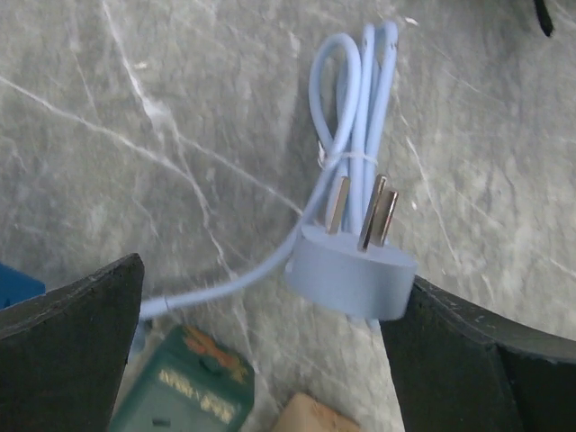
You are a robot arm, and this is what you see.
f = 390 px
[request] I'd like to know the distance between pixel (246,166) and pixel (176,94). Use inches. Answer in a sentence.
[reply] It's about 2.6 inches.
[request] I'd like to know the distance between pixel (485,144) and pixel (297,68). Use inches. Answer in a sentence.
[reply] It's about 5.5 inches.
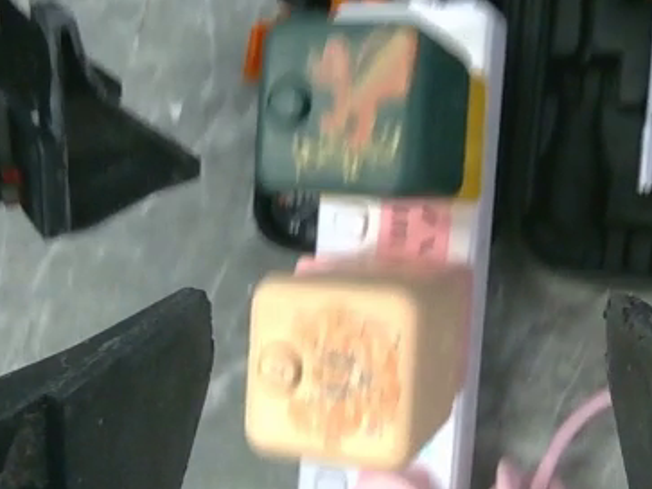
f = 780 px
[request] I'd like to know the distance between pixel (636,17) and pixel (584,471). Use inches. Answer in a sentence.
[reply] It's about 8.7 inches.
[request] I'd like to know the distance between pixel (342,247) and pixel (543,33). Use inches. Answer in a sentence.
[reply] It's about 5.8 inches.
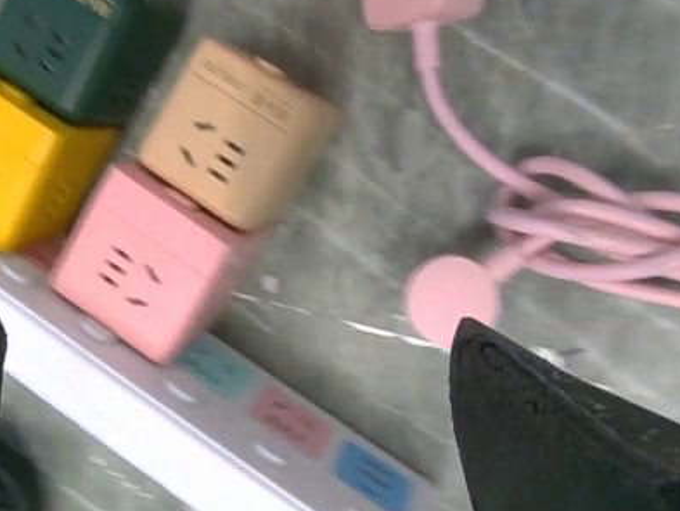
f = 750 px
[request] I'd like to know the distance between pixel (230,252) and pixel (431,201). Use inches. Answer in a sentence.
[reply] It's about 3.9 inches.
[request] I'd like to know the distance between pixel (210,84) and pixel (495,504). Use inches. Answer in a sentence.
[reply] It's about 8.0 inches.
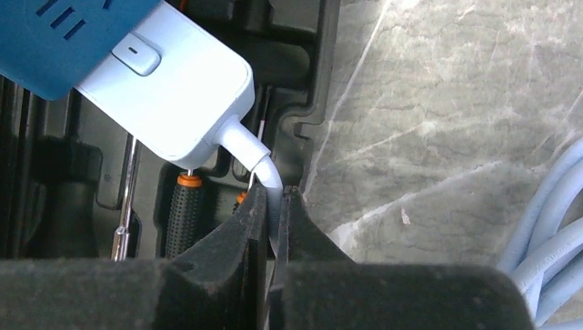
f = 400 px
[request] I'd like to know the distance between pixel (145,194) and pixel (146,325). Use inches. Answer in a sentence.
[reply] It's about 6.5 inches.
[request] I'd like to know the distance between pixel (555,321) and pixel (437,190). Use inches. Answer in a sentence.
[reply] It's about 3.1 inches.
